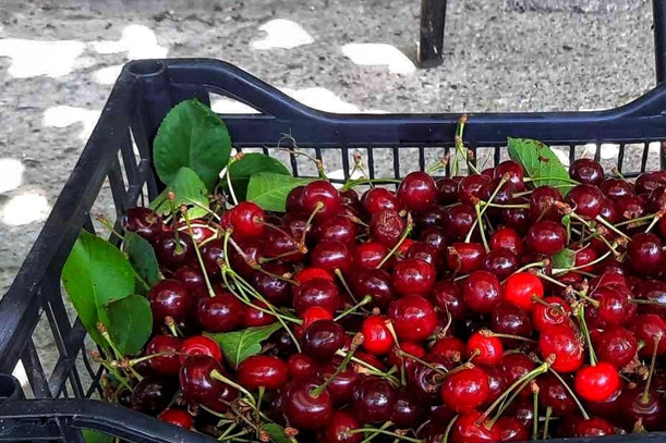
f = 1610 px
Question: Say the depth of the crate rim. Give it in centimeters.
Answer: 76.3cm

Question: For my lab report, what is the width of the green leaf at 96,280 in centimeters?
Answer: 4.1cm

